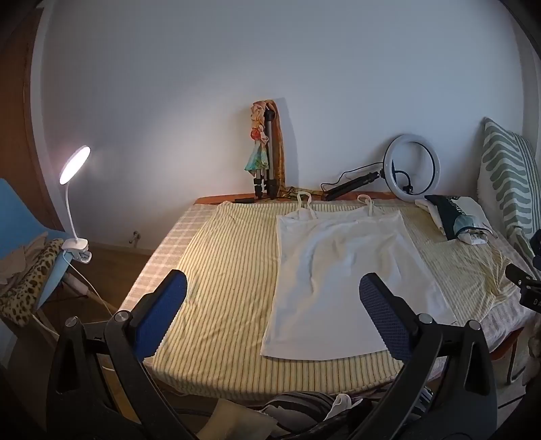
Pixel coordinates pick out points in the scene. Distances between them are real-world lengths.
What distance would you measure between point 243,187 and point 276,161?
172mm

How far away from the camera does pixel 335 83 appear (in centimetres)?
55.0

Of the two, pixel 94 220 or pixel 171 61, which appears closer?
pixel 171 61

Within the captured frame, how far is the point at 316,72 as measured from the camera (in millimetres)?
539

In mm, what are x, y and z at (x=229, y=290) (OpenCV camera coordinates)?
(-84, 150, 393)

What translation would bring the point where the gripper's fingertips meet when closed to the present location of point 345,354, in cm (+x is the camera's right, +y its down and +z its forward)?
(11.6, 18.1, 12.7)

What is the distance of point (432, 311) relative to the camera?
276 millimetres

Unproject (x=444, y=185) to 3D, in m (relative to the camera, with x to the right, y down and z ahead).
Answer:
(0.763, -0.129, 0.680)

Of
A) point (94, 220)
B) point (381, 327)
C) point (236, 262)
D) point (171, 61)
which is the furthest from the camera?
point (94, 220)

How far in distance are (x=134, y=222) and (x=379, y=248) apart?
1062 millimetres

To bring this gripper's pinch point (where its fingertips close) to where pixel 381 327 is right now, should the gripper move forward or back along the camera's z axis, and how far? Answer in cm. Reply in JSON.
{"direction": "back", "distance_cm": 5.2}

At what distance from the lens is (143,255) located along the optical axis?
100.6 cm

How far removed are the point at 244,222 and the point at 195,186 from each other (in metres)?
0.314

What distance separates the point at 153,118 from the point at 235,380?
83.5 centimetres

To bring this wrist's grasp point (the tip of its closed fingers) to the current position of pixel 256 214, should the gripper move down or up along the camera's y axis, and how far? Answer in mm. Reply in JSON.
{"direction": "up", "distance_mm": 38}

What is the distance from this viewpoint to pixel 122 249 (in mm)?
1027

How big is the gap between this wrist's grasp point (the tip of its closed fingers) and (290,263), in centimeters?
32.1

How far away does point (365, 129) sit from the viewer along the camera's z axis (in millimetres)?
620

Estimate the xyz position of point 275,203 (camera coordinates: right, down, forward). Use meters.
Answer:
(0.015, -0.037, 0.674)

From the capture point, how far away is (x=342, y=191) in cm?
67.4

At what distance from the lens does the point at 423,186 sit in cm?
67.4

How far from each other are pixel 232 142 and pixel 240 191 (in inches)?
7.40

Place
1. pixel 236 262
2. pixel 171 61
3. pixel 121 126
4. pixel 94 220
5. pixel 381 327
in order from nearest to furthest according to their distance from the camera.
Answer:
pixel 381 327 → pixel 236 262 → pixel 171 61 → pixel 121 126 → pixel 94 220

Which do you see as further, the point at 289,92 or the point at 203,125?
the point at 203,125

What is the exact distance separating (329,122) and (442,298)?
0.598 metres

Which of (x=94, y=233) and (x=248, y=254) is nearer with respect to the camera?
(x=248, y=254)

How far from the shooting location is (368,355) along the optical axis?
248 mm
